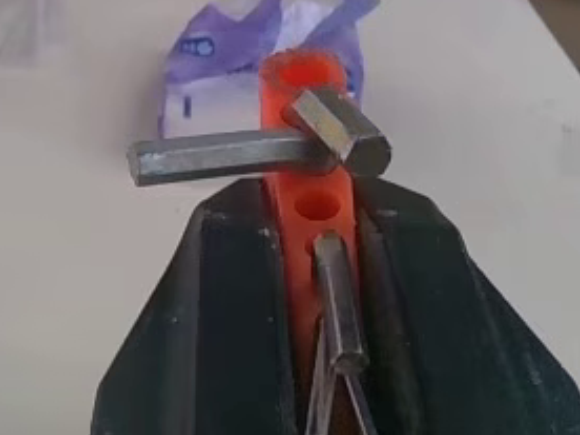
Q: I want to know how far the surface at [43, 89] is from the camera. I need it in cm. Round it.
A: Maybe 41 centimeters.
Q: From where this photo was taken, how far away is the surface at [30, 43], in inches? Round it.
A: Depth: 17 inches.
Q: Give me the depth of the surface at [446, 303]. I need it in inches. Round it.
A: Depth: 3 inches.
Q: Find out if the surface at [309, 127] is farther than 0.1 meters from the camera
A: no
